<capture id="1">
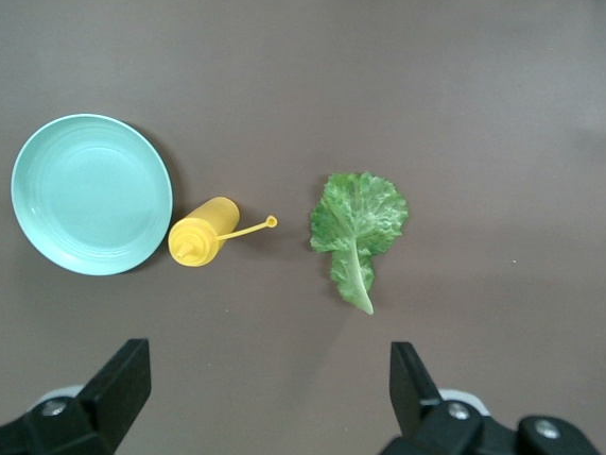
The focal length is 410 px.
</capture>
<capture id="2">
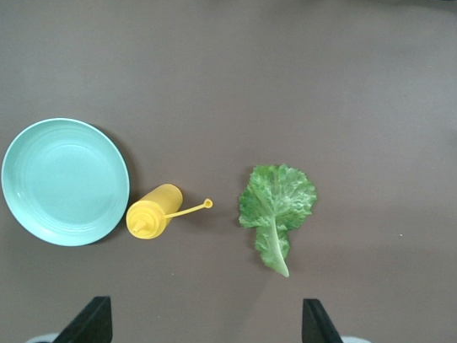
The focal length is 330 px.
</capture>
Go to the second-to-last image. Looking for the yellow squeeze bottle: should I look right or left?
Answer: left
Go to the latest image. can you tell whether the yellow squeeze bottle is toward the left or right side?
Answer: left
